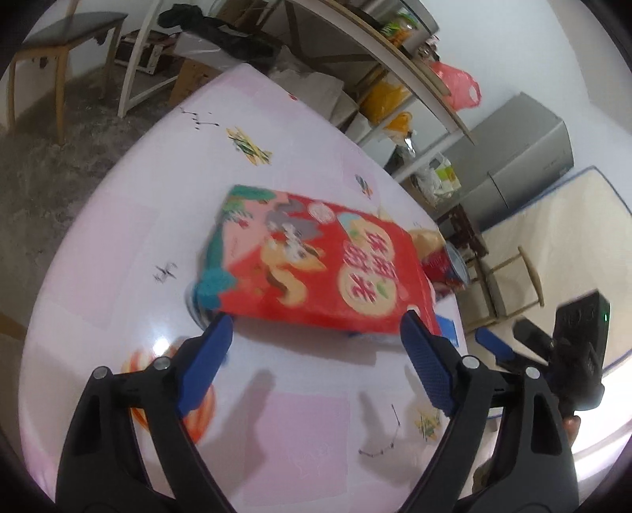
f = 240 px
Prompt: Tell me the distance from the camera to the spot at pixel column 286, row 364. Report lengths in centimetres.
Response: 17.5

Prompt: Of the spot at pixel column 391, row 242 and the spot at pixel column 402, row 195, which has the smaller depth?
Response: spot at pixel column 391, row 242

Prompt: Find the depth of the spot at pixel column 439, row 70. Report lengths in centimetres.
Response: 65.3

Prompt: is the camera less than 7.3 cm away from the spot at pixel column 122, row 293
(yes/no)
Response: No

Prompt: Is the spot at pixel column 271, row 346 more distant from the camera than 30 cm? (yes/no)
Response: No

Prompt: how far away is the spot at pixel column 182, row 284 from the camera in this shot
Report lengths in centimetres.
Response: 15.3

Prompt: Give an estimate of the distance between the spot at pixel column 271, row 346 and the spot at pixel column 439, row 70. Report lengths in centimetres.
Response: 103.5

